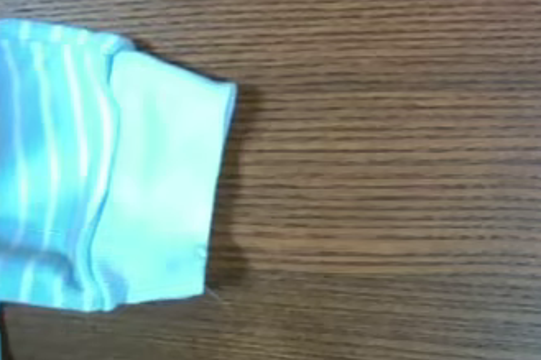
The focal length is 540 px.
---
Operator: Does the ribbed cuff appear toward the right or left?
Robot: Left
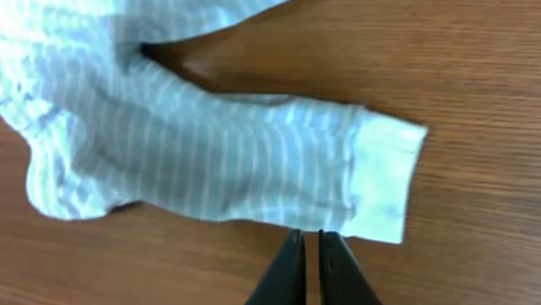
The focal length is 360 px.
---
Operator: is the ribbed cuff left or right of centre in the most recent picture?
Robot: Right
